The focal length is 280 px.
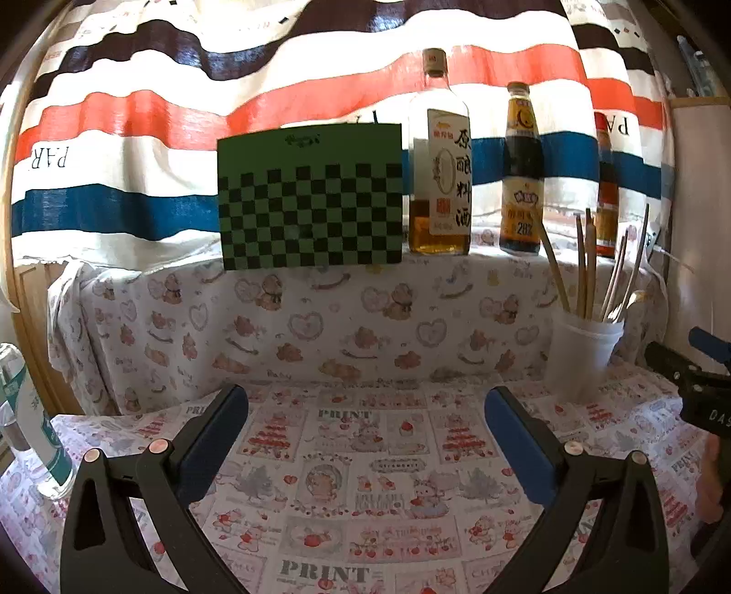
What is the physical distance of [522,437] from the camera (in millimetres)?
72

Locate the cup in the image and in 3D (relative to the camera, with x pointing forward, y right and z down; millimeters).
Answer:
[583,357], at (228, 233, 55)

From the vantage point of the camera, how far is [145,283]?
272mm

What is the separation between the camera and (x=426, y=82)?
0.241 m

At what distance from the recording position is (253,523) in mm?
140

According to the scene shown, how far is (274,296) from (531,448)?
10.23 inches

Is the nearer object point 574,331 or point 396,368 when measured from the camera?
point 574,331

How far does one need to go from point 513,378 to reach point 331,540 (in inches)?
11.15

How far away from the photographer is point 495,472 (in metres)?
0.181

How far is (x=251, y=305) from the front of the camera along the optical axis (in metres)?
0.279

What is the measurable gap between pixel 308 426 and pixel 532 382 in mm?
271

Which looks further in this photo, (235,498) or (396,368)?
(396,368)

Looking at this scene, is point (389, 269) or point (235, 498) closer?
point (235, 498)

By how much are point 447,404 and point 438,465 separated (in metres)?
0.088

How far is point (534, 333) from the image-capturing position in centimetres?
30.9

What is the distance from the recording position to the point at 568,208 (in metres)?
0.273

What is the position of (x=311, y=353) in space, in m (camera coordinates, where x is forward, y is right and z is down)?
(0.299, -0.057, 0.053)

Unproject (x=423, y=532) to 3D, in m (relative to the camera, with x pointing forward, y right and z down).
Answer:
(0.138, 0.040, 0.151)
